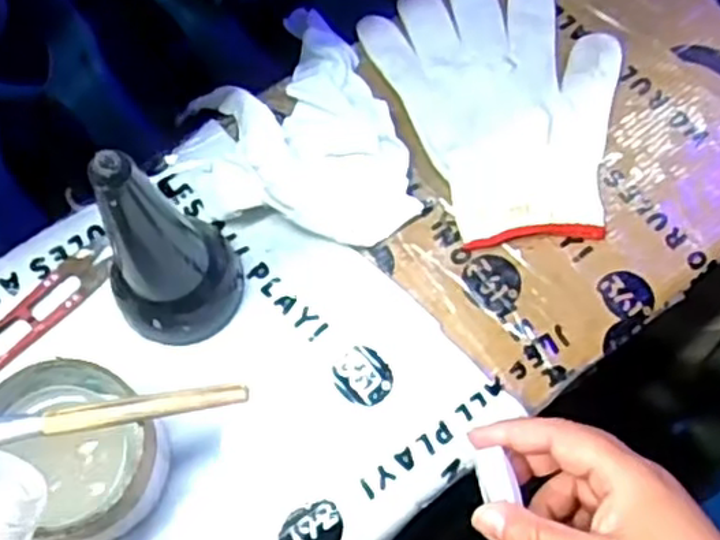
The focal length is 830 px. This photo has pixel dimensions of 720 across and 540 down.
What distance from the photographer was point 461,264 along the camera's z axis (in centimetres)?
47.6

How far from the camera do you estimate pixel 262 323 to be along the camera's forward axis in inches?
18.10

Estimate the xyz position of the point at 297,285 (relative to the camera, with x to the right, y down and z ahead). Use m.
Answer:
(-0.035, 0.008, 0.469)

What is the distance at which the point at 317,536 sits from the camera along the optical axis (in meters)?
0.415

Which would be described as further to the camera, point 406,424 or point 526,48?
point 526,48

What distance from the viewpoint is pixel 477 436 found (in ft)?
1.314

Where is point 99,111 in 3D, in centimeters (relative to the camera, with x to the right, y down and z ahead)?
(-18.2, -11.1, 58.1)

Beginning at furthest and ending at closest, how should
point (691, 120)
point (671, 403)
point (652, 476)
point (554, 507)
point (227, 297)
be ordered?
point (671, 403) > point (691, 120) > point (227, 297) > point (554, 507) > point (652, 476)

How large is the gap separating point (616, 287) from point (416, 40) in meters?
0.200

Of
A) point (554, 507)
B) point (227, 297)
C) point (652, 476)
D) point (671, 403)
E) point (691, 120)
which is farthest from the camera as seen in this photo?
point (671, 403)

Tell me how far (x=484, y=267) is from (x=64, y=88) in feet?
1.079

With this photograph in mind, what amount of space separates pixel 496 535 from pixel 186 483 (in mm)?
164

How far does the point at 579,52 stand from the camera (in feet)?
1.715

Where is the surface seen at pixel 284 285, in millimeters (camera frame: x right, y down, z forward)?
(-42, 8, 468)

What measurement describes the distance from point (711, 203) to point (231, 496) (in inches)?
12.58

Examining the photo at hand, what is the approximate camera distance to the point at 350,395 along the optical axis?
1.454 feet

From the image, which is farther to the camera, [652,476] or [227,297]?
[227,297]

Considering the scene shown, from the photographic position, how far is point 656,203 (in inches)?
19.23

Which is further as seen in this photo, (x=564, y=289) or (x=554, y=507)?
(x=564, y=289)

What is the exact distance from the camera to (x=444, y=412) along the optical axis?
44.0cm

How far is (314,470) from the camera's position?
1.406ft

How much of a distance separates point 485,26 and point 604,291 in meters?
0.187

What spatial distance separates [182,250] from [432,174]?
6.38 inches
